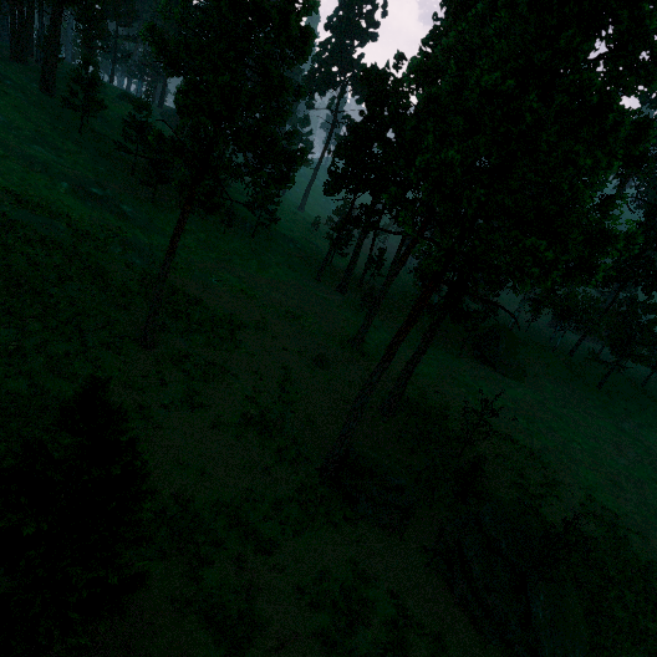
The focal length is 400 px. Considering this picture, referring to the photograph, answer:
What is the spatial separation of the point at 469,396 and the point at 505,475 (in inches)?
444

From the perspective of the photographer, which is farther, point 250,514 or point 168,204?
point 168,204

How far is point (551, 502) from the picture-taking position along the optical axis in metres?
29.0

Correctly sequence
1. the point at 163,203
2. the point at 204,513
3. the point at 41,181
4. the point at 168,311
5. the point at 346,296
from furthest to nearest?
the point at 346,296 > the point at 163,203 > the point at 41,181 > the point at 168,311 > the point at 204,513

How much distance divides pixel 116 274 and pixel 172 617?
2353 cm

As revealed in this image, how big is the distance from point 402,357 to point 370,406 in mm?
13225

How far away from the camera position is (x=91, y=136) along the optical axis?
1976 inches

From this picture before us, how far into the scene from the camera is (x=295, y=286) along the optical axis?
46.2 m

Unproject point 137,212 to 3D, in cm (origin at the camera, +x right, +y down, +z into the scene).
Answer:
(-1866, -1144, 3915)

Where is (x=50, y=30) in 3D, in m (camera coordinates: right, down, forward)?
(-34.58, -37.16, 49.23)

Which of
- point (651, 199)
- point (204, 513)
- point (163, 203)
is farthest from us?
point (651, 199)

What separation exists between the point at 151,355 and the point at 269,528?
41.9 feet

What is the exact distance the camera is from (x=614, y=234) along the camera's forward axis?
47.9ft

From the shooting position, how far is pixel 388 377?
123 feet

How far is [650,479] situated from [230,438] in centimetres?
4209

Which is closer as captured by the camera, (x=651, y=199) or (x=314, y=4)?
(x=314, y=4)

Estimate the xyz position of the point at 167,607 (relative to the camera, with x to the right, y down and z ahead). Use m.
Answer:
(-5.40, 9.39, 13.95)

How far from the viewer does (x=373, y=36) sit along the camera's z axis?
227 feet

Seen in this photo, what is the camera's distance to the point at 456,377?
43.4 meters

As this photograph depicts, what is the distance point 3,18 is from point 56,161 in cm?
5392

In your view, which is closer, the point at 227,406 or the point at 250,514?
the point at 250,514

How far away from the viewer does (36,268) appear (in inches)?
981

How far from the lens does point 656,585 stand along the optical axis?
991 inches
